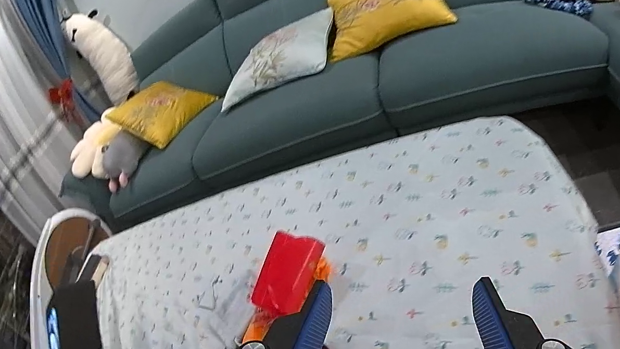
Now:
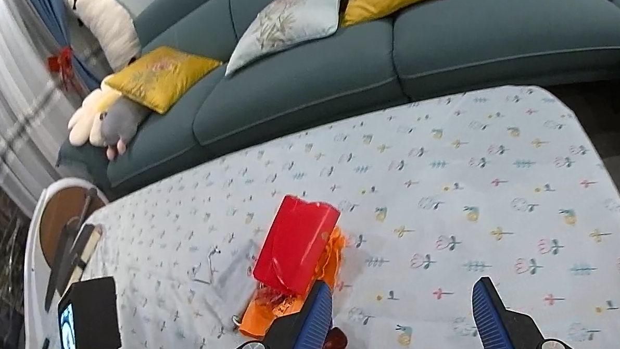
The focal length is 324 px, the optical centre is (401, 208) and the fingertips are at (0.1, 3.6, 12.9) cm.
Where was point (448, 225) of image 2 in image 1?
[421, 252]
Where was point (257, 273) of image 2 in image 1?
[255, 298]
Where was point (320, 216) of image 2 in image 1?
[308, 248]
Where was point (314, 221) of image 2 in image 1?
[303, 252]
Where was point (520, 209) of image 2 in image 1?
[486, 235]
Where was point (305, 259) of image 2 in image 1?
[296, 285]
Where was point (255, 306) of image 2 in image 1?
[253, 328]
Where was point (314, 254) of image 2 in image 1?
[304, 281]
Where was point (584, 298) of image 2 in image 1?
[543, 313]
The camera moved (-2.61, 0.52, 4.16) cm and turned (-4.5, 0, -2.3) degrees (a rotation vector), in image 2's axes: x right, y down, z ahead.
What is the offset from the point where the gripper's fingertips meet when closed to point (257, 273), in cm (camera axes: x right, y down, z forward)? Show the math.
Same point in image 1: (255, 298)
Lens distortion: too large to triangulate
Estimated depth ≈ 28.3 cm
Right of the camera ≈ -13.7 cm
Down from the camera ≈ 6.2 cm
Offset = (right, down, depth) - fingertips = (-13.7, 6.2, 28.3) - (0.1, 3.6, 12.9) = (-13.8, 2.6, 15.4) cm
Between the fingers? no
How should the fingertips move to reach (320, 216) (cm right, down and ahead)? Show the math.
Same point in image 1: (308, 248)
Lens distortion: too large to triangulate
Estimated depth ≈ 29.2 cm
Right of the camera ≈ -7.5 cm
Down from the camera ≈ 0.8 cm
Offset = (right, down, depth) - fingertips = (-7.5, 0.8, 29.2) - (0.1, 3.6, 12.9) = (-7.6, -2.8, 16.3) cm
Between the fingers? no
